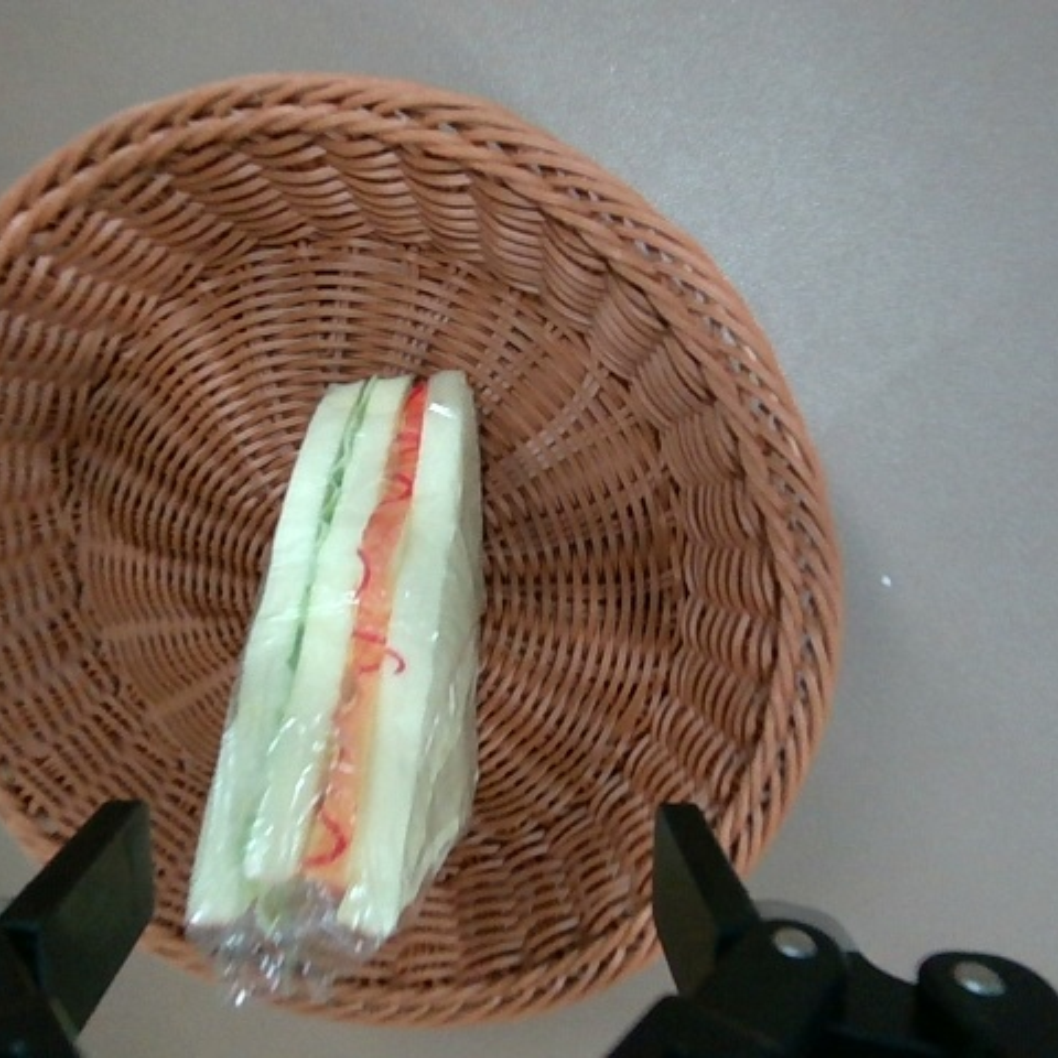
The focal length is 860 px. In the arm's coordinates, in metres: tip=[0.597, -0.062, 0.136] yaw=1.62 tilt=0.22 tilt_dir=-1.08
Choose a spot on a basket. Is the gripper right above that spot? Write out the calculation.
Basket: pixel (254, 241)
Spot straight below the gripper: (477, 667)
Gap right in the picture ≈ -0.078 m
Gap up in the picture ≈ 0.116 m
Picture right, in the arm's axes = (cos(yaw), sin(yaw)) = (cos(1.62), sin(1.62)) = (-0.049, 0.999)
Picture up, in the arm's axes = (-sin(yaw), cos(yaw)) = (-0.999, -0.049)
Move = gap right × picture right + gap up × picture up = -0.078 × (-0.049, 0.999) + 0.116 × (-0.999, -0.049) = (-0.112, -0.084) m
Goal = tip + move = (0.597, -0.062) + (-0.112, -0.084) = (0.485, -0.146) m
Distance to move = √((-0.112)² + (-0.084)²) = 0.140 m
Lined up (within 0.02 m)? 0.140 ≥ 0.02, so no
